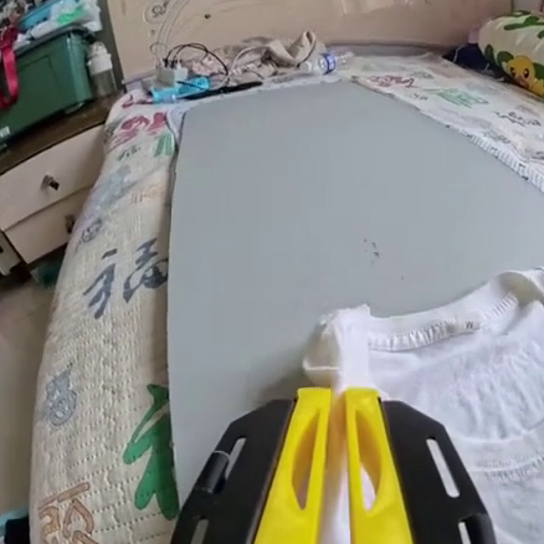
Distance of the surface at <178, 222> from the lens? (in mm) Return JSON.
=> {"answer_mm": 597}
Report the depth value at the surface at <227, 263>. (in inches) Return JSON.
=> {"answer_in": 18.9}
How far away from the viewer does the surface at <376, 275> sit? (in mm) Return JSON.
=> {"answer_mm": 418}
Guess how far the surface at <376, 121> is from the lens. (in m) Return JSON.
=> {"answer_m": 0.907}
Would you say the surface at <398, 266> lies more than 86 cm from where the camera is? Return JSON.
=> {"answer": false}
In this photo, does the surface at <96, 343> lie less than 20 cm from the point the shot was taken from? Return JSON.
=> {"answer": false}
